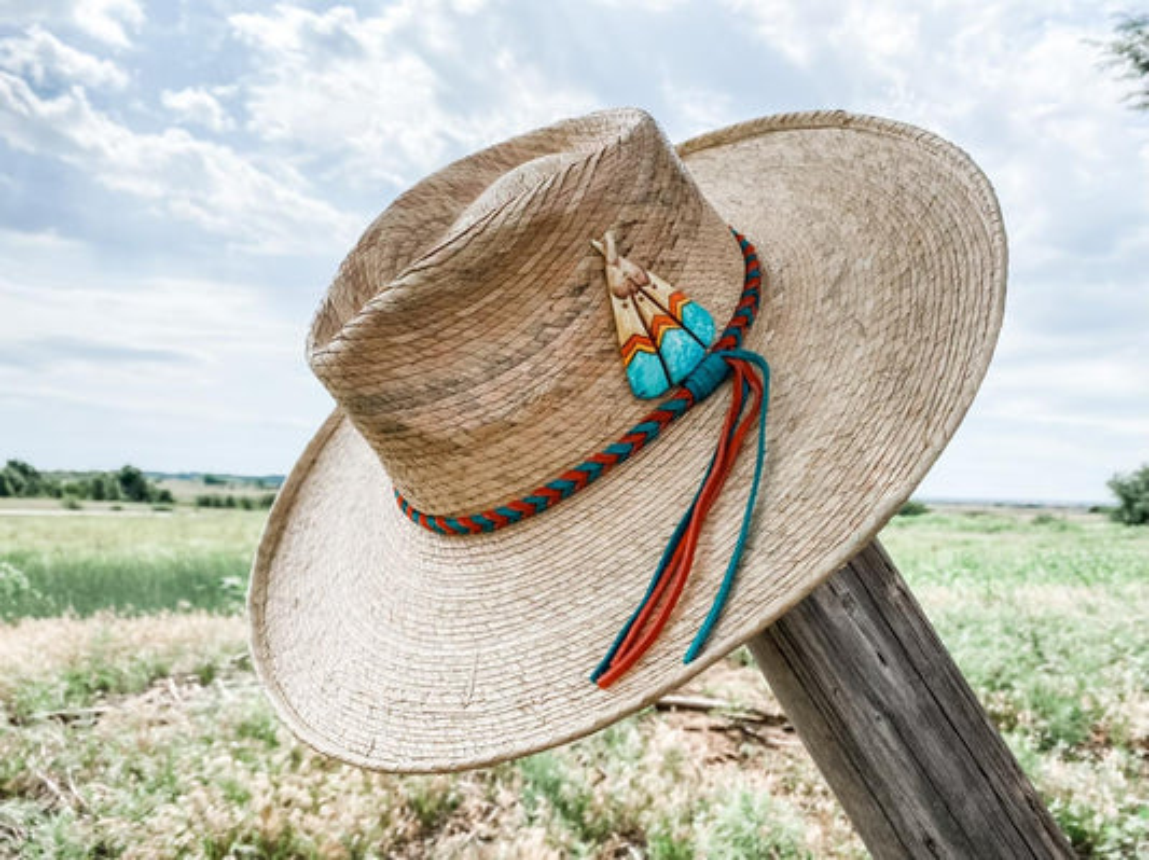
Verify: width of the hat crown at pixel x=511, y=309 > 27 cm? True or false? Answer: false
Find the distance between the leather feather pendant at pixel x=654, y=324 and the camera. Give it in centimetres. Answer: roughly 48.9 cm
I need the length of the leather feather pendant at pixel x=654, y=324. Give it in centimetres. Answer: roughly 6.8 cm
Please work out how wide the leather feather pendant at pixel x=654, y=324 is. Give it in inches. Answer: roughly 1.4 in
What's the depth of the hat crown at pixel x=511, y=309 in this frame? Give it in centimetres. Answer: roughly 49.2 cm
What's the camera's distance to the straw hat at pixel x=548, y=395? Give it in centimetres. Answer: roughly 49.5 cm
